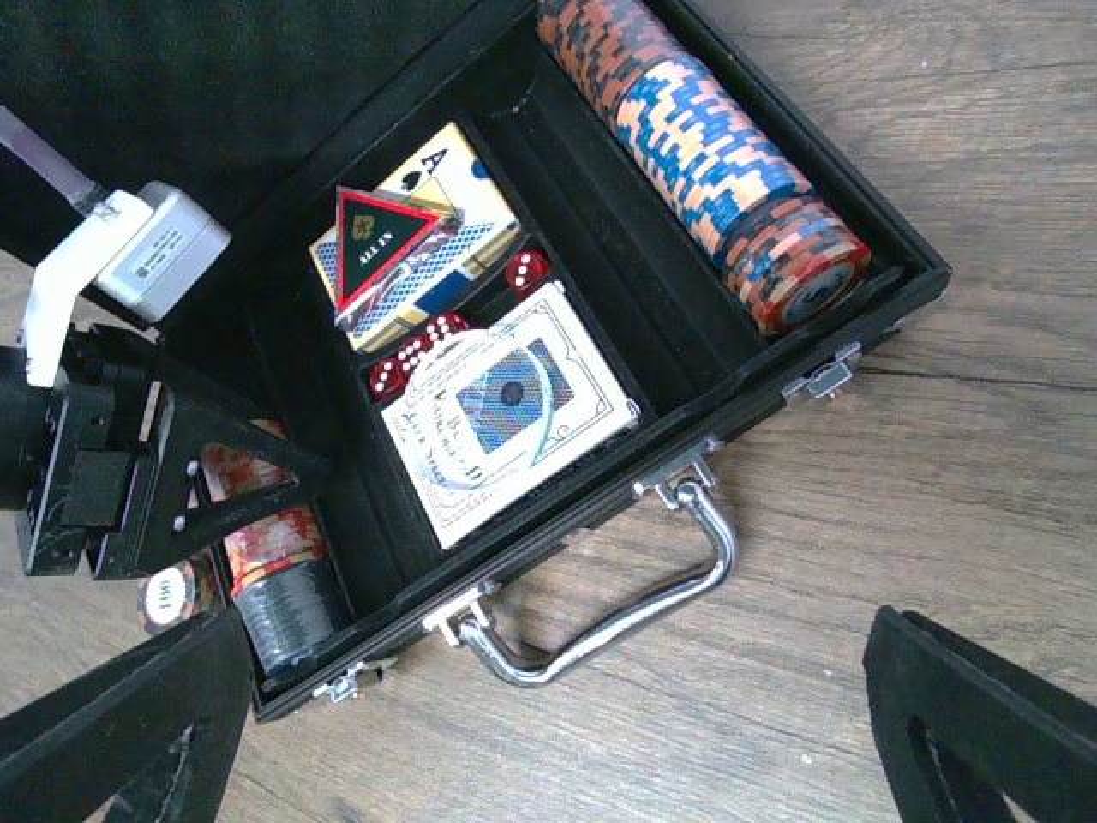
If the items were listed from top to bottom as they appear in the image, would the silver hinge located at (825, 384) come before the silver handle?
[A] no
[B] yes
B

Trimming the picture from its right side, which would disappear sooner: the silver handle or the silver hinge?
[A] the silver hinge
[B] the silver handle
A

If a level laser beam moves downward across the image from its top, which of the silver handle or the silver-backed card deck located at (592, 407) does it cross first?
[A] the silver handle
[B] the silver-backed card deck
B

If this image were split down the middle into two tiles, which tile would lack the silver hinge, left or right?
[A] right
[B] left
B

